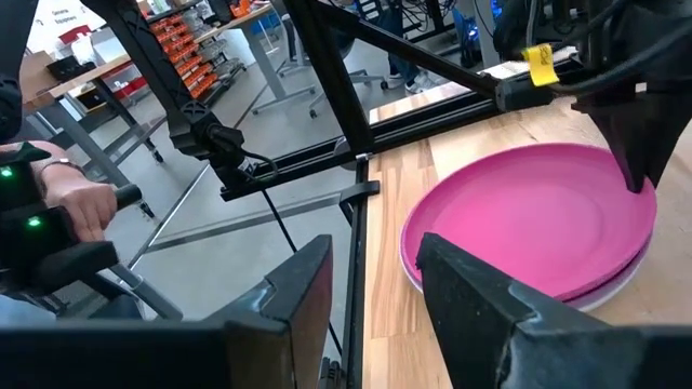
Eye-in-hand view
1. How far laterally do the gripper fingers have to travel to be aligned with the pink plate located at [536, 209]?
To be in line with the pink plate located at [536, 209], the fingertips should slide 15.9 centimetres right.
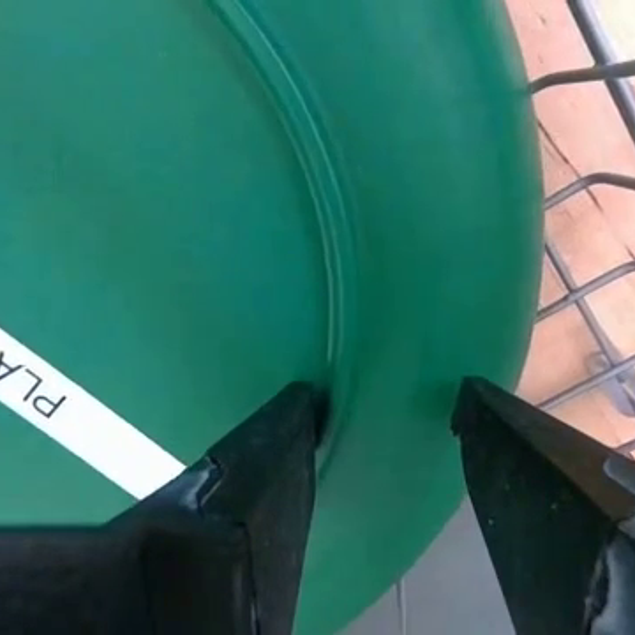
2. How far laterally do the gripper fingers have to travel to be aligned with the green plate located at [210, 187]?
To be in line with the green plate located at [210, 187], the fingertips should slide 3.4 centimetres left.
